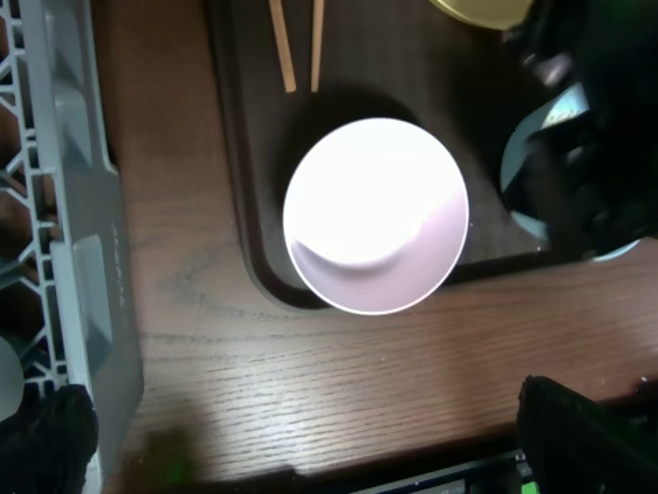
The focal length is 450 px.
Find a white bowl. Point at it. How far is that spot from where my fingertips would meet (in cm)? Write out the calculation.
Where the fingertips would meet: pixel (294, 405), depth ≈ 9.5 cm
White bowl: pixel (376, 207), depth ≈ 31.3 cm
Ahead = object depth − fingertip depth = 31.3 − 9.5 = 21.8 cm
Right of the fingertips ≈ 5.5 cm
Down from the fingertips ≈ -6.2 cm
Distance = √(ahead² + right² + down²) = √(21.8² + 5.5² + (-6.2)²) = 23.3 cm
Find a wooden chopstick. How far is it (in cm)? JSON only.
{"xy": [278, 41], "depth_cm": 29.0}
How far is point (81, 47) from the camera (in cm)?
22.7
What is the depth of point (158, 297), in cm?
29.9
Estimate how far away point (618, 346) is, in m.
0.382
